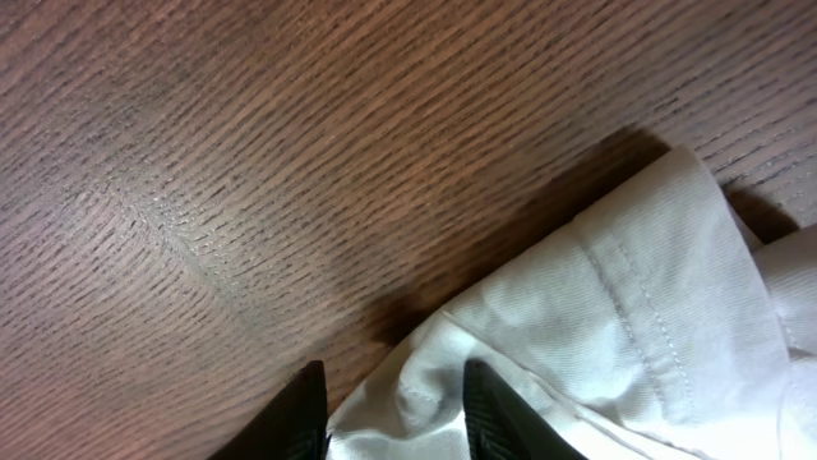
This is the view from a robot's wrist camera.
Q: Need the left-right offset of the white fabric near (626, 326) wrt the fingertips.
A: Something like 46 millimetres right.
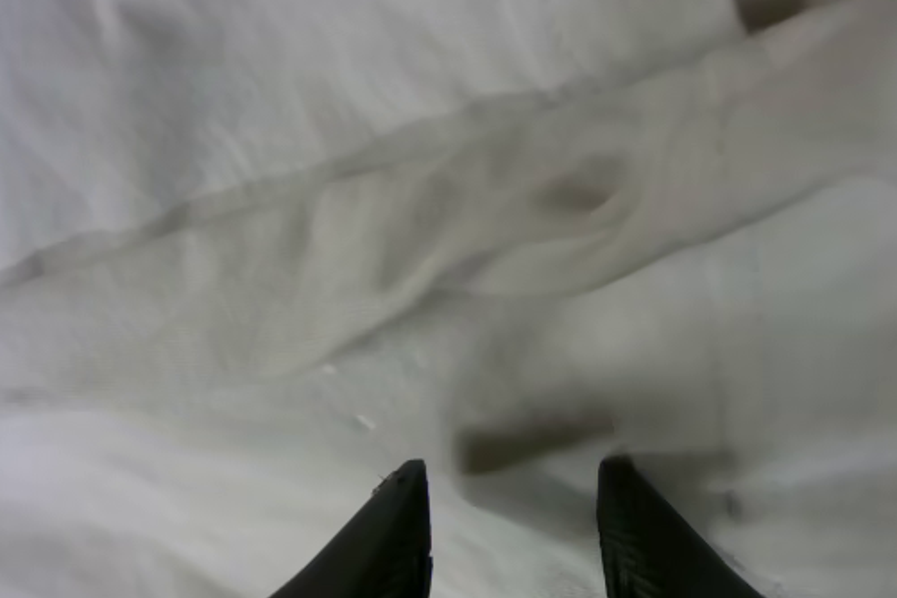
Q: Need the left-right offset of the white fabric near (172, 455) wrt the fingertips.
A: Something like 76 millimetres left.
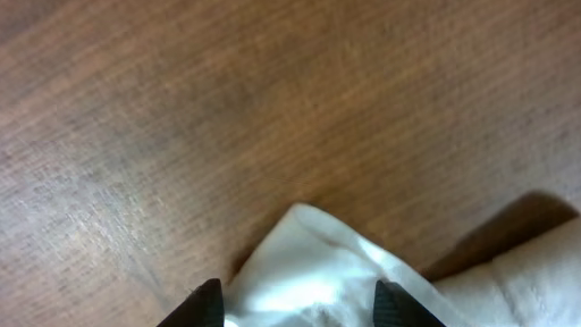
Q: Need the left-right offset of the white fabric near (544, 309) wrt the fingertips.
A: Something like 60 millimetres right.
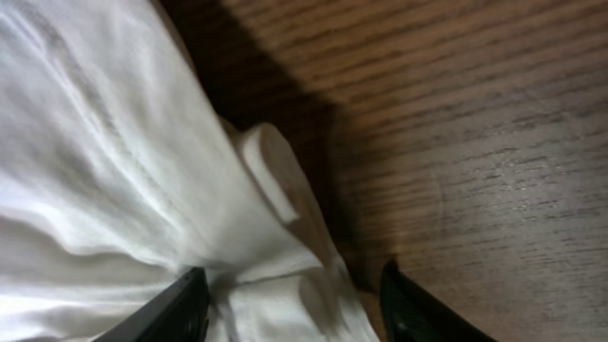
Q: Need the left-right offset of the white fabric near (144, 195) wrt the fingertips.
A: Something like 34 millimetres left.
